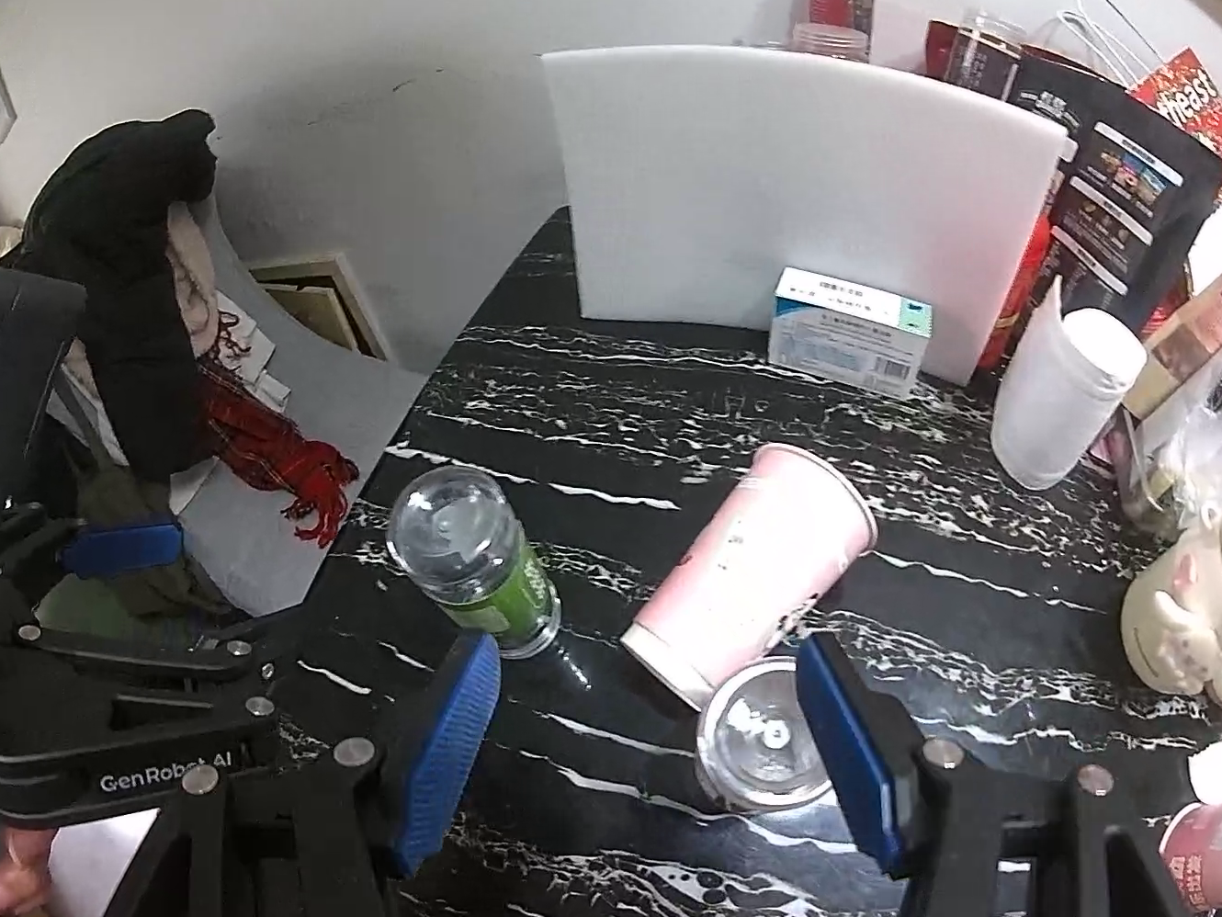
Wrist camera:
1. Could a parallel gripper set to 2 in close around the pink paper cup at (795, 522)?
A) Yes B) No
B
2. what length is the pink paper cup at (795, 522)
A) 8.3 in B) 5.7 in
B
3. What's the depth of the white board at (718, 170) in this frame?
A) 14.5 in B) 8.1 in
A
